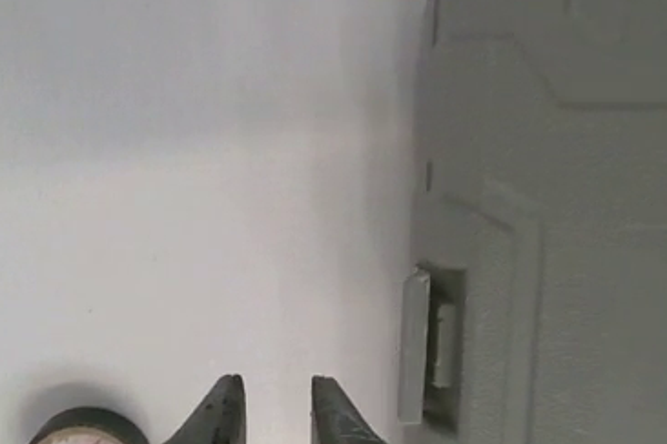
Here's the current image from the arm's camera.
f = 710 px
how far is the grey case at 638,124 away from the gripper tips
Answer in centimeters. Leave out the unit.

12.0

